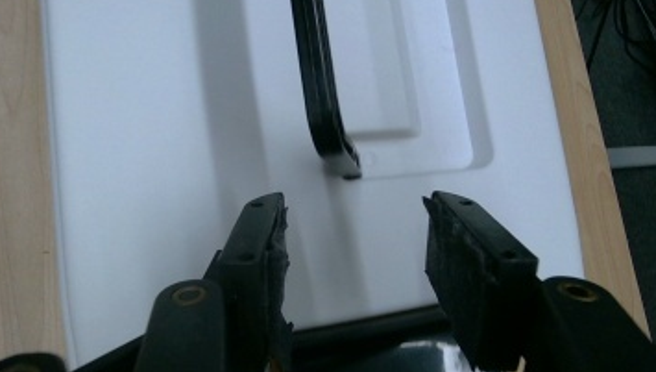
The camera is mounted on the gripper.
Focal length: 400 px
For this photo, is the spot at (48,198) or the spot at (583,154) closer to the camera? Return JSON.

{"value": "spot at (48,198)"}

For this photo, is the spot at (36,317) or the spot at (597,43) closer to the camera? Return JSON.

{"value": "spot at (36,317)"}

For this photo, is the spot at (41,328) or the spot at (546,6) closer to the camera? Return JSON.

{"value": "spot at (41,328)"}

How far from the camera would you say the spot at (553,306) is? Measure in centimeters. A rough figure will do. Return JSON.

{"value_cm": 7}

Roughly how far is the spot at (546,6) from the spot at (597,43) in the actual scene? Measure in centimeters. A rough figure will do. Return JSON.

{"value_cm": 122}

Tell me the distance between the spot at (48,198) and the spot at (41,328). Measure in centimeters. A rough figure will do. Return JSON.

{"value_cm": 7}

